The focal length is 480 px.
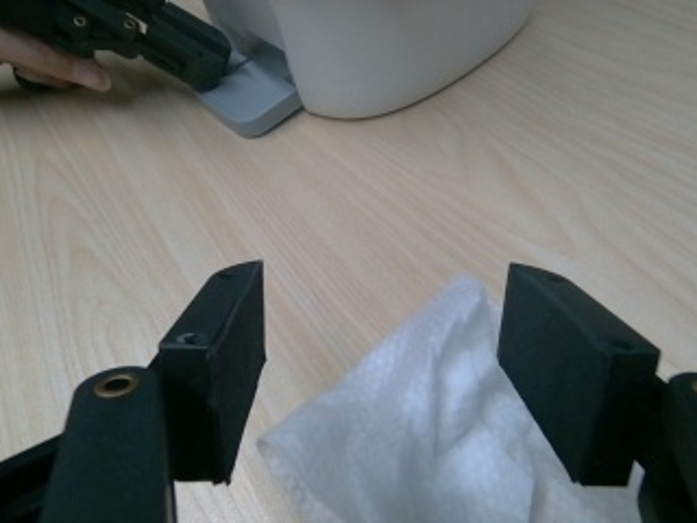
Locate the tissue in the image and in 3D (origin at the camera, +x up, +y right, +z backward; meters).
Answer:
[443,434], at (-0.055, 0.030, -0.151)

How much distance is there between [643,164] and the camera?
8.33 inches

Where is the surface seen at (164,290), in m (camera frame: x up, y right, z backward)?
(-0.013, -0.079, -0.201)

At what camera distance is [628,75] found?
24.8cm

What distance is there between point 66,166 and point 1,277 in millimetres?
74

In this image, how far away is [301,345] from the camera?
0.587ft

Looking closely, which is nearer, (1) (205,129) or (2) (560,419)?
(2) (560,419)

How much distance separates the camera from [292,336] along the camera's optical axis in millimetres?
181

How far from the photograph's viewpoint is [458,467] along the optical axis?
0.148m

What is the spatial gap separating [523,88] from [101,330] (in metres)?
0.236

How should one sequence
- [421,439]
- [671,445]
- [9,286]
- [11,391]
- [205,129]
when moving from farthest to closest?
[205,129] → [9,286] → [11,391] → [421,439] → [671,445]

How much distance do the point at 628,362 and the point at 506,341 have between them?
3.3 centimetres

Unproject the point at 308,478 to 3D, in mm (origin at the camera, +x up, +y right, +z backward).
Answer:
(-64, -12, -139)

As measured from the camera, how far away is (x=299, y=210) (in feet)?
0.719

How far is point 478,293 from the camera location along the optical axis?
0.160 meters

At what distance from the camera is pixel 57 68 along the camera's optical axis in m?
0.251

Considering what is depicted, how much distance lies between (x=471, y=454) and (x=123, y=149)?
23.4 centimetres

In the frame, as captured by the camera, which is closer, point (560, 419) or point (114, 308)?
point (560, 419)
